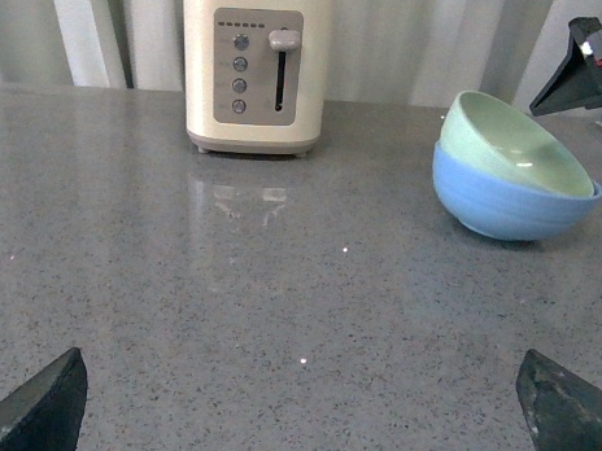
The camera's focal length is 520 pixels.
the green bowl at pixel (484, 141) offset left or right of the jaws (inches; count right as positive) ... 6.4
the blue bowl at pixel (501, 209) offset left or right of the jaws (inches; count right as positive) ... 7.0
remaining fingertip advance to the green bowl at pixel (484, 141) (inches) ... 11.4
